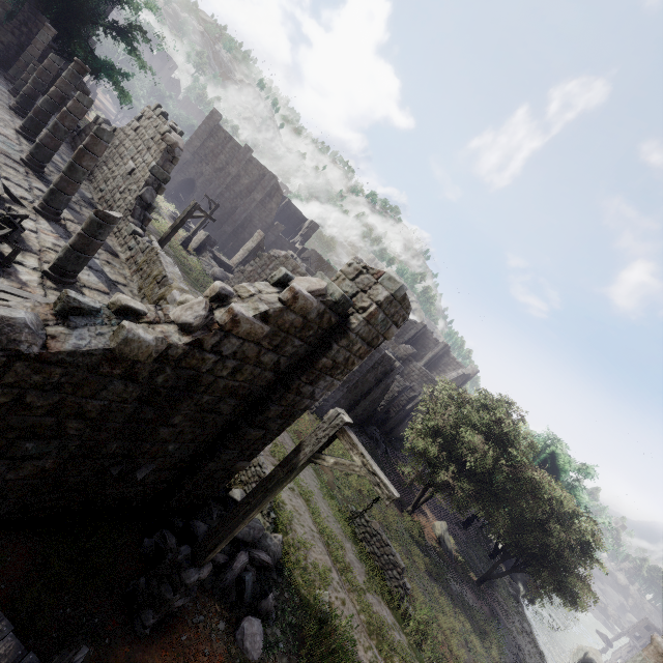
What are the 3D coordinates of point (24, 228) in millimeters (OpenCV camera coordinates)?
(-7905, -2653, 8531)

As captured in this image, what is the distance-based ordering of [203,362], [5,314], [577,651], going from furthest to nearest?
[577,651]
[203,362]
[5,314]

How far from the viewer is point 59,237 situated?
32.8ft

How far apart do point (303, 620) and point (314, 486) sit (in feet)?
17.9

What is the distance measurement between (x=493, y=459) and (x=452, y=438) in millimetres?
2061

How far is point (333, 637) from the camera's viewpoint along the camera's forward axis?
815cm

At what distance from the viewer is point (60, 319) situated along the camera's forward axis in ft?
12.8

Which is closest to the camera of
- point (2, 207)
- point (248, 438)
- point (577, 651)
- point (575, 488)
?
point (248, 438)

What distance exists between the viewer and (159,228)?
2725 cm

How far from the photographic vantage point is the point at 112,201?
14047 millimetres

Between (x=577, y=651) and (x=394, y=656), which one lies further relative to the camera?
(x=577, y=651)

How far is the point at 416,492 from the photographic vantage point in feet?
91.1

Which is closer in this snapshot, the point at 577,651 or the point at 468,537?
the point at 468,537

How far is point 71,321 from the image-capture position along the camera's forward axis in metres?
3.96

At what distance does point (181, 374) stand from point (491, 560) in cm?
3775

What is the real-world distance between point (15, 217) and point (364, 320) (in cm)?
906

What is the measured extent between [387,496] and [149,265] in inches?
415

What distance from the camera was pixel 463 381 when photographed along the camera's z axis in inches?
1747

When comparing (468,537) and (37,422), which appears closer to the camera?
(37,422)

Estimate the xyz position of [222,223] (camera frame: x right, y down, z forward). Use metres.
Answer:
(-14.99, -14.85, 45.47)

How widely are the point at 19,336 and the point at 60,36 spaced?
31.4 m

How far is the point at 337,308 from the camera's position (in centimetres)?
617

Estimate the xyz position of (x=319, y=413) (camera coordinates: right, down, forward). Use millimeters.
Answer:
(-748, 5171, 20812)
